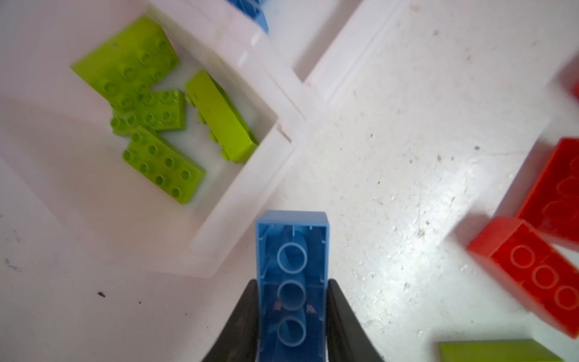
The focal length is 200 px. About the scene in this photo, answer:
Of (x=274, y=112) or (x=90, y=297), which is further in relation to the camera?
(x=90, y=297)

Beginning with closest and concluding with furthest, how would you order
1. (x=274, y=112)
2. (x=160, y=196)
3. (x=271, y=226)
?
(x=271, y=226) < (x=274, y=112) < (x=160, y=196)

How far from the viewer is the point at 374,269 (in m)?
0.16

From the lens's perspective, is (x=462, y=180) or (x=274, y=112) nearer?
(x=274, y=112)

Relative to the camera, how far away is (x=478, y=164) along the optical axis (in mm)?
151

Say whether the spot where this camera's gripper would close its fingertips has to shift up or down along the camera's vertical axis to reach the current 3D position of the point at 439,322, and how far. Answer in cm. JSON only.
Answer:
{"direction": "down", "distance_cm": 4.9}

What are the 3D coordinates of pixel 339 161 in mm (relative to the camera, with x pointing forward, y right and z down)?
(164, 39, -12)

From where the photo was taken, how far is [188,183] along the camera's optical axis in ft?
0.54

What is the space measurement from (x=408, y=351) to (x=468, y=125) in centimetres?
16.5

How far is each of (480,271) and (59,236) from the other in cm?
36.3

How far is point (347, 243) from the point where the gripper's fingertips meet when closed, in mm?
80

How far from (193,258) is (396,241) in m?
0.15

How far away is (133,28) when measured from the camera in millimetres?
148

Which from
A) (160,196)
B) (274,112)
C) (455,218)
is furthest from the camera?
(160,196)

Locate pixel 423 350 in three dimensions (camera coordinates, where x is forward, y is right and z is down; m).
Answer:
(0.150, 0.098, 0.120)

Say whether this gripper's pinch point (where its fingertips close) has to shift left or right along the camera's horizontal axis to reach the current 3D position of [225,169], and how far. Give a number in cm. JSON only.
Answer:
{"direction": "left", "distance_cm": 5.5}

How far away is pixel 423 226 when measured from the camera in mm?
154

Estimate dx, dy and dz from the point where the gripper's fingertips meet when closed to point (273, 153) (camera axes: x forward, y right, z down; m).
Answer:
(0.034, -0.011, -0.065)

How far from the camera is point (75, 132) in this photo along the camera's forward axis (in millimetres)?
195

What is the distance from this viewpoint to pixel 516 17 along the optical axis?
153 millimetres

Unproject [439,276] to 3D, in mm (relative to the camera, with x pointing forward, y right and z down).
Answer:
(151, 110, 69)

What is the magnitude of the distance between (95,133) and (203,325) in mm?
193

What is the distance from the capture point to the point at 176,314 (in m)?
0.17

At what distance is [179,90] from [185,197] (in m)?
0.09

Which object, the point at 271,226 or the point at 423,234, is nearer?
the point at 271,226

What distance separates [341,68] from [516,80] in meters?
0.14

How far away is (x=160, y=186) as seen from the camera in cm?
16.3
